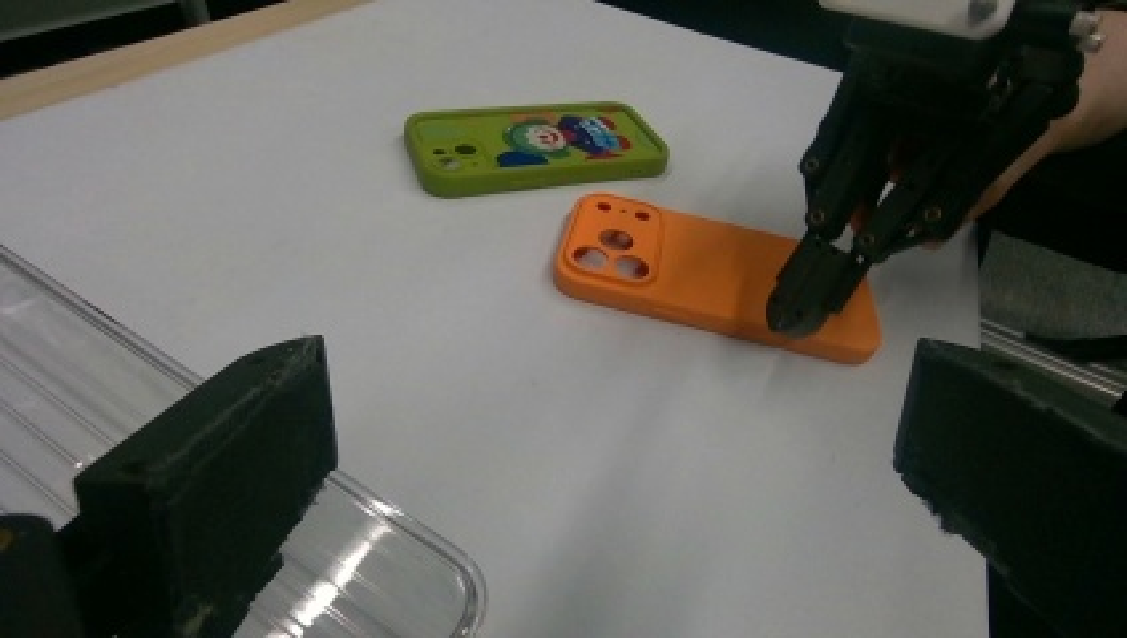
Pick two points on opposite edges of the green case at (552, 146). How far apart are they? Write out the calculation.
Actual size ≈ 15.3 cm
Edges: (411, 155), (660, 140)
Size in the image = sqrt((660 - 411)^2 + (155 - 140)^2) = 249 px
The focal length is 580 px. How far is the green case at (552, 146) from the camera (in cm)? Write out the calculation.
Depth = focal length * actual size / size in the image = 580 * 15.3 / 249 = 35.6 cm
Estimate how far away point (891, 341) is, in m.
0.277
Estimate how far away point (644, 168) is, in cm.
34.5
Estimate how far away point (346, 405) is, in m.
0.211
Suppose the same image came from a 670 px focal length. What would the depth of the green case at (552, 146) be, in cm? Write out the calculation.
Depth = focal length * actual size / size in the image = 670 * 15.3 / 249 = 41.2 cm
